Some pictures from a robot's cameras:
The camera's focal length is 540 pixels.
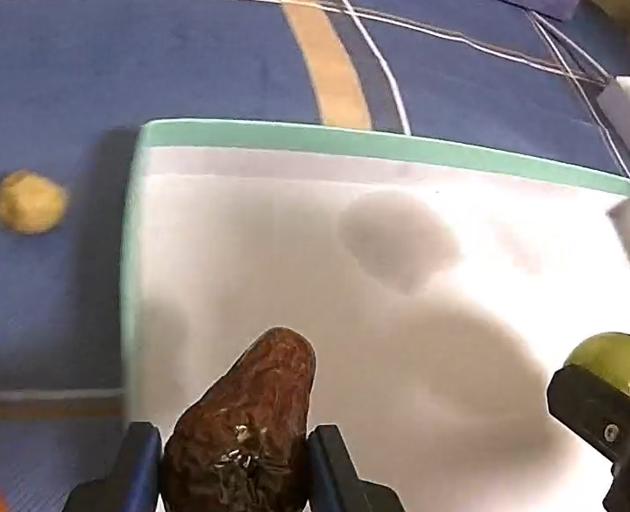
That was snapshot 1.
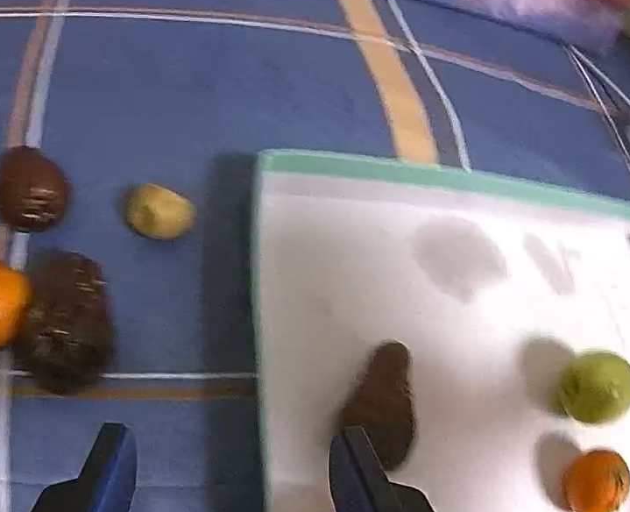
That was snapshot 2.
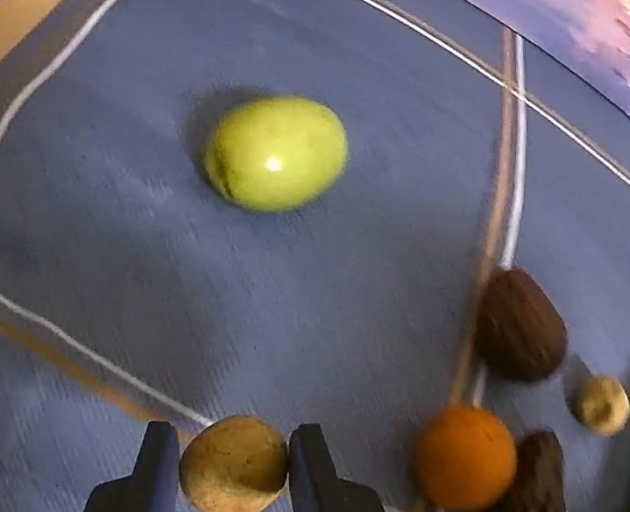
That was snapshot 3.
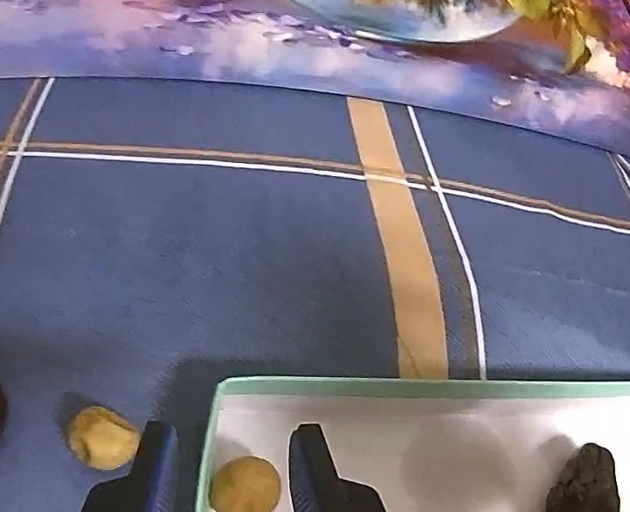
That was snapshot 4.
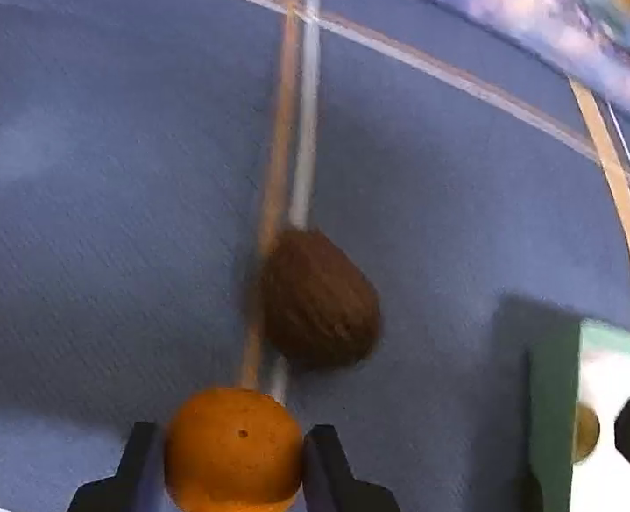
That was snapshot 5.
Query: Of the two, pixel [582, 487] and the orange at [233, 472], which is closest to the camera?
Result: the orange at [233, 472]
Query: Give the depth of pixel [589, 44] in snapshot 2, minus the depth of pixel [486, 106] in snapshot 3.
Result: 19.7cm
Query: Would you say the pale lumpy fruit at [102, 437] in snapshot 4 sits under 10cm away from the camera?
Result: no
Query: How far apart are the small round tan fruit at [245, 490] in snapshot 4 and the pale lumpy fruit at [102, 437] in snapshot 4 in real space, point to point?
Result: 5.6cm
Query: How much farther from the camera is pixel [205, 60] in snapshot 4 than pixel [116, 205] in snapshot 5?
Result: 15.1cm
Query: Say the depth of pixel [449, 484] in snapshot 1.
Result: 18.7cm
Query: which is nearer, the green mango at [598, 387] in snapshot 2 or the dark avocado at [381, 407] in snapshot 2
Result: the dark avocado
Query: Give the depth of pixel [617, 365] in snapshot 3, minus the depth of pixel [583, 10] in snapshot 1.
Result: -26.4cm
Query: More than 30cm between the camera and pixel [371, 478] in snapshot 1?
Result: no
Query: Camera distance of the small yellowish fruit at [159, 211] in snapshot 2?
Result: 21.8cm
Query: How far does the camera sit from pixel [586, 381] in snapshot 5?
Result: 21.4cm
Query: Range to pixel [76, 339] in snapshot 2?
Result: 17.4cm
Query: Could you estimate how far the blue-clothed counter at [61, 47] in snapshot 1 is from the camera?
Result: 22.9cm
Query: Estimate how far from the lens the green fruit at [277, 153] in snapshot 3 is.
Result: 16.8cm
